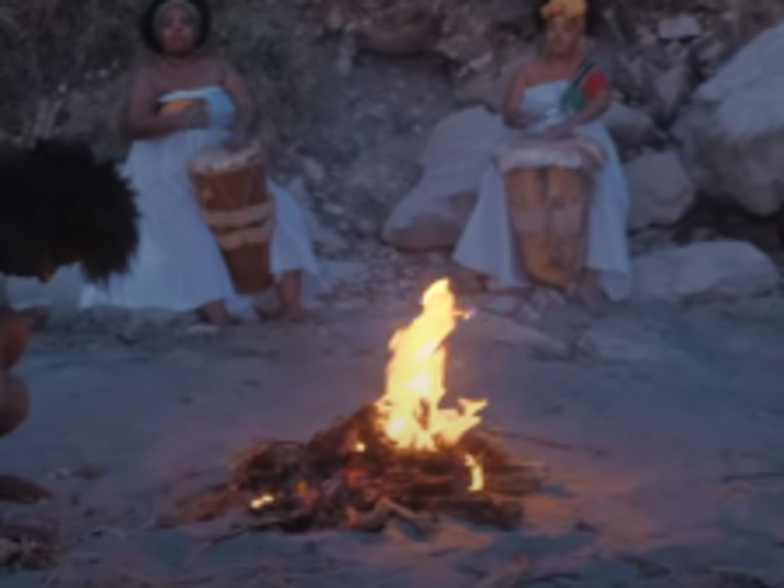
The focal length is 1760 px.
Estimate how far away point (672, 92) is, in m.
9.812
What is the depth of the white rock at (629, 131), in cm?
934.4
